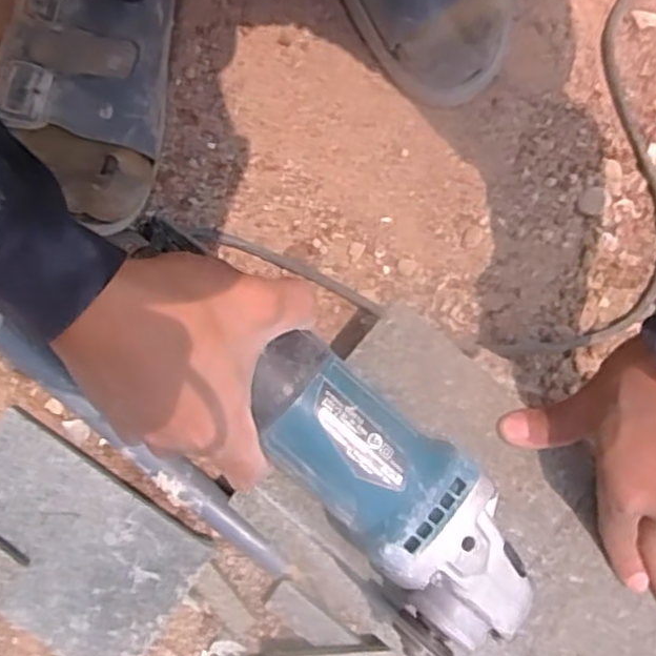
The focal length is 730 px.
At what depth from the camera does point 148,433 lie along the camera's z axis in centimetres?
30.1

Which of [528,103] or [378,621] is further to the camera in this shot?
[528,103]

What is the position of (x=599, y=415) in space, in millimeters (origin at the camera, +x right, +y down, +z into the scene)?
(131, 43, 363)

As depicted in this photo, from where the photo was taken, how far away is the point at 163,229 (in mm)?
320

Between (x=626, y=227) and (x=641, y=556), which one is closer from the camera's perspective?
(x=641, y=556)

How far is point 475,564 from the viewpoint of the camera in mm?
323

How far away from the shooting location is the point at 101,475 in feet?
1.387

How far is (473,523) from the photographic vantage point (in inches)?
12.69

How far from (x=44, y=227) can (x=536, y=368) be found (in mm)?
349

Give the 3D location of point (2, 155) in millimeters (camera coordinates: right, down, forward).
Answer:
(-116, -62, 251)

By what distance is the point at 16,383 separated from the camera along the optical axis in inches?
17.55

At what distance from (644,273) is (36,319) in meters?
0.416

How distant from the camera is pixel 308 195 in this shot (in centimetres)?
49.0

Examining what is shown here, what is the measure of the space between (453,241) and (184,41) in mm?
228

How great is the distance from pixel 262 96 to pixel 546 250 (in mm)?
224

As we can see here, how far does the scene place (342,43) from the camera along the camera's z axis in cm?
51.1

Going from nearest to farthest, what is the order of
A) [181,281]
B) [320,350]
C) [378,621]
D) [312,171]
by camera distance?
[181,281]
[320,350]
[378,621]
[312,171]

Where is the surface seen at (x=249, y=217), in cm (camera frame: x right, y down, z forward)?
(-5.3, -7.4, 48.2)

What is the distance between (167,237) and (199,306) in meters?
0.057

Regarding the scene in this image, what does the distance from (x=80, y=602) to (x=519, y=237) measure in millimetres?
370

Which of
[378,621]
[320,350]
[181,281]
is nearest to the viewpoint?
[181,281]

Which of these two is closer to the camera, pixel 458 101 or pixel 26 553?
pixel 26 553

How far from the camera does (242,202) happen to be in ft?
1.579
